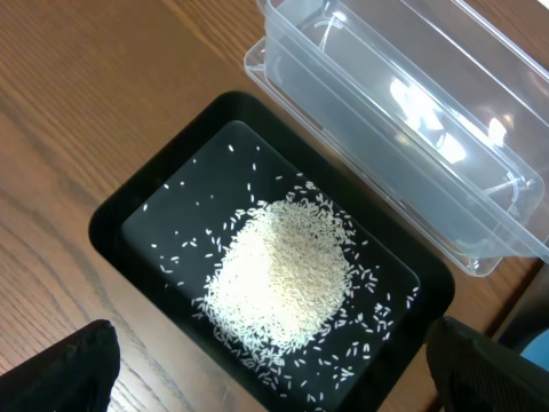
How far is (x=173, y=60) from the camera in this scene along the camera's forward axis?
380 mm

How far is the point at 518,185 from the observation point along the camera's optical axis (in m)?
0.39

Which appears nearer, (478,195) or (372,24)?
(478,195)

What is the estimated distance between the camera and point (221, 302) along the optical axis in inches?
12.89

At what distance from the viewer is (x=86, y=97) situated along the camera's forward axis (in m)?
0.36

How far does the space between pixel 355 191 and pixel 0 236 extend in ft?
1.05

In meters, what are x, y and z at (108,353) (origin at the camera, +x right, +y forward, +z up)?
(-0.043, 0.096, -0.038)

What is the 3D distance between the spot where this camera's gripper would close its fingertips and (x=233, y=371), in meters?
0.25

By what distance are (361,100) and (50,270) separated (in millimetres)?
296

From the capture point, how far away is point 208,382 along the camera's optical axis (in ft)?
1.03

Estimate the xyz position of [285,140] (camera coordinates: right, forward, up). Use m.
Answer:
(0.010, 0.360, 0.064)

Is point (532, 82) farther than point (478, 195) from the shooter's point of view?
Yes

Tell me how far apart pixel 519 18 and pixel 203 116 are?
416 mm

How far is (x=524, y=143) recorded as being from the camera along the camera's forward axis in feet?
1.19

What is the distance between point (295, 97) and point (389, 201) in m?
0.14

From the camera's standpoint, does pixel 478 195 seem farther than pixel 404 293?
No

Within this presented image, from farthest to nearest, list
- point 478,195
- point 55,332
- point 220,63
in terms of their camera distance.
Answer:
1. point 220,63
2. point 55,332
3. point 478,195

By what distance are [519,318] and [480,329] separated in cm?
4.2

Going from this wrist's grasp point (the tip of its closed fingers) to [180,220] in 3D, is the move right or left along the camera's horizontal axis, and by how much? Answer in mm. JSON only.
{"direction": "left", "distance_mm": 84}

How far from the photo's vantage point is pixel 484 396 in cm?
7.3

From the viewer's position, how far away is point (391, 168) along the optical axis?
0.34 meters

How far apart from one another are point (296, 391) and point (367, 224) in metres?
0.16

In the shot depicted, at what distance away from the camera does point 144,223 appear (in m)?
0.34

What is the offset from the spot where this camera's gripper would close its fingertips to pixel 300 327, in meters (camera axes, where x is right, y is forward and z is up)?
(0.025, 0.236, -0.075)

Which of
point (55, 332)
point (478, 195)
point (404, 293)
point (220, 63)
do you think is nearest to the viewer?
point (478, 195)

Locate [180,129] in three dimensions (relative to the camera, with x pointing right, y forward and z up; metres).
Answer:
(-0.092, 0.363, 0.074)

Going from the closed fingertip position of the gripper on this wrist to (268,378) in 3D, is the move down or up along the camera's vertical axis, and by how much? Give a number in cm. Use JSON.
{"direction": "down", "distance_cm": 11.4}
